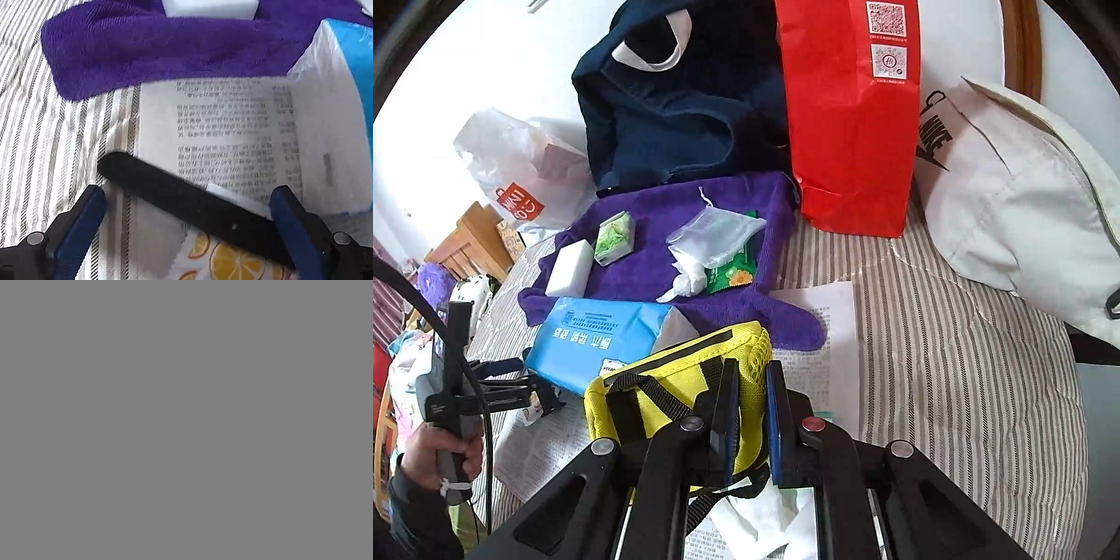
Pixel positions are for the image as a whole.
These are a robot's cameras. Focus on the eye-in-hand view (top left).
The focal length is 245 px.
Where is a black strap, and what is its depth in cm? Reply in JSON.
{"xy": [191, 201], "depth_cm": 11.1}
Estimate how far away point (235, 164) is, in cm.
12.3
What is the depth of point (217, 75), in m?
0.143
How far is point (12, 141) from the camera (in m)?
0.129
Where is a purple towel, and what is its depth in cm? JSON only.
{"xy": [119, 38], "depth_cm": 11.4}
